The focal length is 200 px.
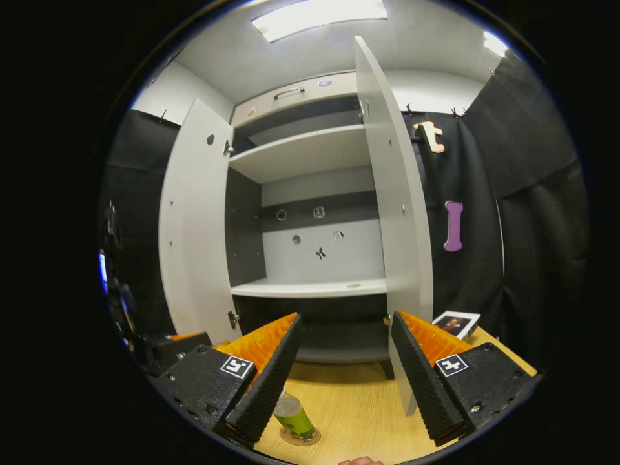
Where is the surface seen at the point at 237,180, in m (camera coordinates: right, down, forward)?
(-0.276, -0.222, 0.668)

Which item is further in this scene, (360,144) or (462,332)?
(360,144)

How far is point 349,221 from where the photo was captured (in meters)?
0.752

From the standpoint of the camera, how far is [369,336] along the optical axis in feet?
1.701

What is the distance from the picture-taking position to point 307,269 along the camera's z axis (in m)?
0.803

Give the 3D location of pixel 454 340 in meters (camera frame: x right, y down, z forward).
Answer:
(0.082, 0.071, 0.071)

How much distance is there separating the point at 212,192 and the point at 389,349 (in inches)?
28.99

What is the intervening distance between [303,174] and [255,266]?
45.8 cm

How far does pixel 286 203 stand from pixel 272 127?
37.7cm

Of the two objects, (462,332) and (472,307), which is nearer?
(462,332)

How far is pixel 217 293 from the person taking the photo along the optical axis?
1.639 ft

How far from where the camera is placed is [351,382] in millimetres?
381

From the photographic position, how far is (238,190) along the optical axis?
676 mm

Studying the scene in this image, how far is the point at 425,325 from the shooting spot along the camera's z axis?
0.101 metres

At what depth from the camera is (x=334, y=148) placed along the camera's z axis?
21.73 inches

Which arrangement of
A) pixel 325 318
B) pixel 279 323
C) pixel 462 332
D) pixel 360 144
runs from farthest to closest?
pixel 325 318 → pixel 360 144 → pixel 462 332 → pixel 279 323

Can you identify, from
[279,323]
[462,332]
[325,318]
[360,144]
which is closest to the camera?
[279,323]

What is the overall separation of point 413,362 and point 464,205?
1.003 m

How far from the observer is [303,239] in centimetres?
80.7

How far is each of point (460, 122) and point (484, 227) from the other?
0.775 meters

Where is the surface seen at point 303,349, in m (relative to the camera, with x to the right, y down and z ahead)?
(-0.036, 0.401, 0.494)

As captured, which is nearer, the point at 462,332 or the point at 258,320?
the point at 462,332

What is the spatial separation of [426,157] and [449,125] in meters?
0.402
